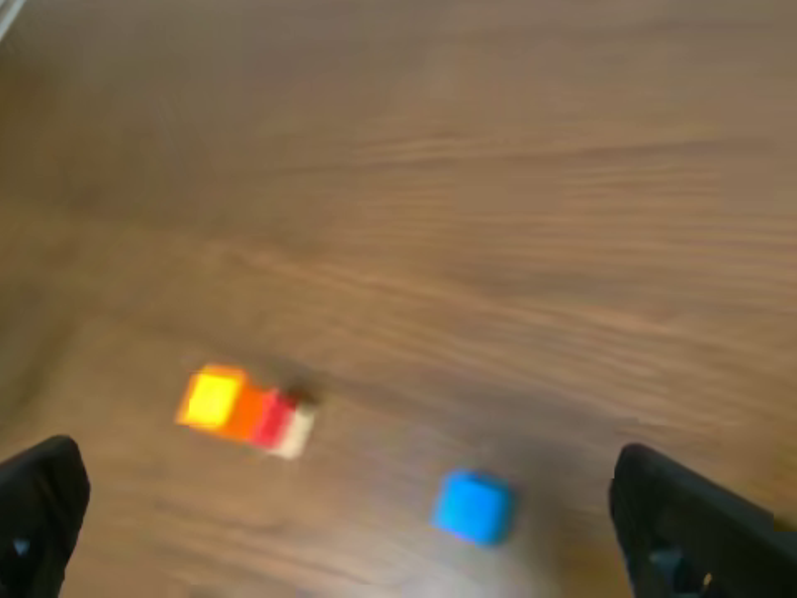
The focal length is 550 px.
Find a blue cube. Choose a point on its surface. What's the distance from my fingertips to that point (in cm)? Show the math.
Where the fingertips would meet: pixel (347, 472), depth: about 9.9 cm
Blue cube: pixel (475, 500), depth: about 24.6 cm
Ahead = object depth - fingertip depth = 24.6 - 9.9 = 14.7 cm
Right of the fingertips: about 5.8 cm
Down from the fingertips: about 5.8 cm
Straight-line distance = sqrt(ahead^2 + right^2 + down^2) = sqrt(14.7^2 + 5.8^2 + 5.8^2) = 16.8 cm
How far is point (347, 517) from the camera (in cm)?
29.2
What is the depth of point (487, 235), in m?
0.336
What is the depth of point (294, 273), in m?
0.382
